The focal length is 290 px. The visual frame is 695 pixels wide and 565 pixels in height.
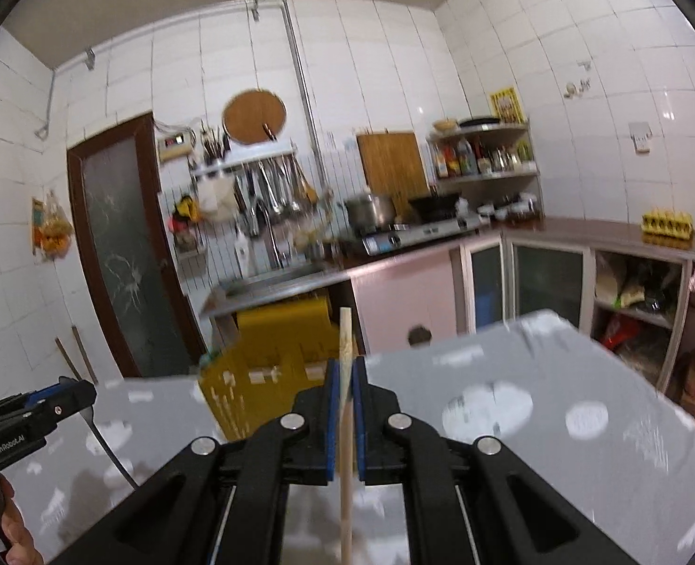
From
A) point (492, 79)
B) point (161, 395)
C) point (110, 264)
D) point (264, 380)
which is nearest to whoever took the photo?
point (264, 380)

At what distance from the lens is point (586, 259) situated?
94.6cm

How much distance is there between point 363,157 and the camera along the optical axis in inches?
65.55

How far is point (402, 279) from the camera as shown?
1307mm

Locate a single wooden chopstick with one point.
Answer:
(345, 451)

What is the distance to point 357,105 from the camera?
5.292 feet

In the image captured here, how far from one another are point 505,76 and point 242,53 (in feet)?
5.848

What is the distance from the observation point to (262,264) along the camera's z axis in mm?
1567

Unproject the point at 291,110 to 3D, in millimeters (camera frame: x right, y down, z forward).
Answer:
(-325, -1023, 1485)

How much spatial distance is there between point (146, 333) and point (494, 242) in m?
2.080

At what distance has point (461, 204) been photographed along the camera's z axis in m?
1.671

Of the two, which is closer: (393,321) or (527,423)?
(527,423)

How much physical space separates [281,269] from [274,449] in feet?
4.880

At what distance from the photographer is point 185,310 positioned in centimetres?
147.8

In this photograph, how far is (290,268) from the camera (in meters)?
1.481

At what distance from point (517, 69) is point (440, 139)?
83.7 centimetres

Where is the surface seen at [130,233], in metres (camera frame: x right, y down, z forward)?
(-1.245, -0.291, 1.306)

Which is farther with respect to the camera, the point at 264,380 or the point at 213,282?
the point at 213,282
